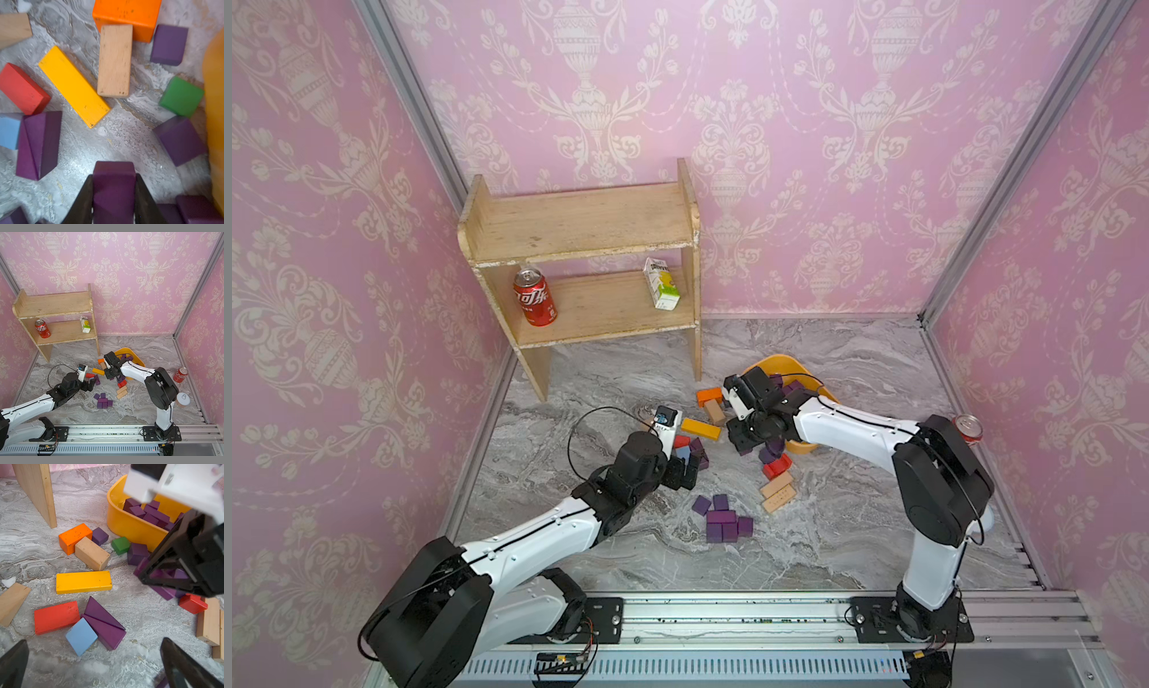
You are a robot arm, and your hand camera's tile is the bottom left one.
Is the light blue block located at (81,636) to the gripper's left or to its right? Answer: Left!
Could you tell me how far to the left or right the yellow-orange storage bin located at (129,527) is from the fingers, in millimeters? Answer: Best guess: 67 mm right.
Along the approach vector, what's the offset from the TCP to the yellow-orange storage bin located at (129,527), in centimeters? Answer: The yellow-orange storage bin located at (129,527): 20.6 cm.
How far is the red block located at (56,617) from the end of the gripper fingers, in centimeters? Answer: Close to 10.8 cm.
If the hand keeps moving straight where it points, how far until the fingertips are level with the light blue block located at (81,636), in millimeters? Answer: Approx. 50 mm.
